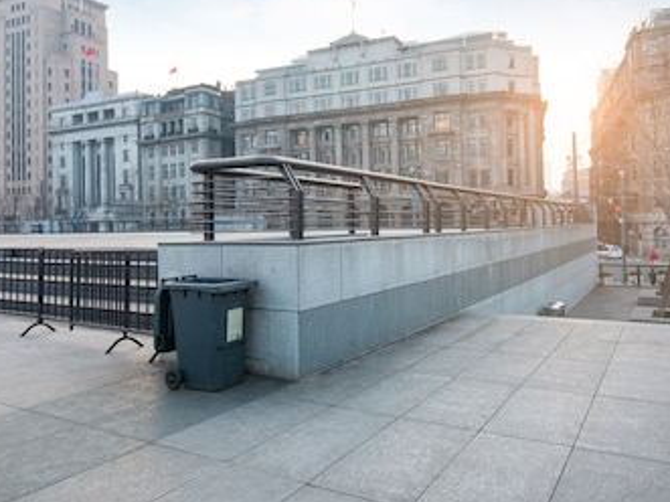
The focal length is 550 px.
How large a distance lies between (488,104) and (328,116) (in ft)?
70.0

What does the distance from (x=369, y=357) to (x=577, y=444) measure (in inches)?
133

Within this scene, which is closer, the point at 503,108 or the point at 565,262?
the point at 565,262

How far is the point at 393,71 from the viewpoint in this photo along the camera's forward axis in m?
73.6

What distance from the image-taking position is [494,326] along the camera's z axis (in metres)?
9.60

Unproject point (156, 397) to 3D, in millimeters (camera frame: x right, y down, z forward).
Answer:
(-1892, 1543, 6073)

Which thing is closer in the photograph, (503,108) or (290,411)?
(290,411)

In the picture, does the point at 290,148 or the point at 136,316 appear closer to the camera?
the point at 136,316

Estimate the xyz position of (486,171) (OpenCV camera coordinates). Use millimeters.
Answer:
(18957, -10098, 68082)

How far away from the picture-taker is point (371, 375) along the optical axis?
22.2 feet

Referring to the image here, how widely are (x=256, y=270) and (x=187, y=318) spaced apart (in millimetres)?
968

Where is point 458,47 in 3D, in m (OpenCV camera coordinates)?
(15.93, -26.31, 69.34)

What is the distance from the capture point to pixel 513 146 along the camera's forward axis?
6871cm

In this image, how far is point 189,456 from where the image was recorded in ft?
15.0

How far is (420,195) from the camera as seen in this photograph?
33.0 ft

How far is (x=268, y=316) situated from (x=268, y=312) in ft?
0.16

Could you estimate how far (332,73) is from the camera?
76525 mm

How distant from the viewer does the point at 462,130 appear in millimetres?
68662

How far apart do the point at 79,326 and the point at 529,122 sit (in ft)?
224

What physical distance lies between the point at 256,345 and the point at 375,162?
68.4 meters

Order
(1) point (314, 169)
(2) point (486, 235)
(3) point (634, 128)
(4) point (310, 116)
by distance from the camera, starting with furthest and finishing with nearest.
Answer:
(4) point (310, 116)
(3) point (634, 128)
(2) point (486, 235)
(1) point (314, 169)

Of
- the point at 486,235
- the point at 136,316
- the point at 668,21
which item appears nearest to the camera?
the point at 136,316

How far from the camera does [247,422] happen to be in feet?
17.5
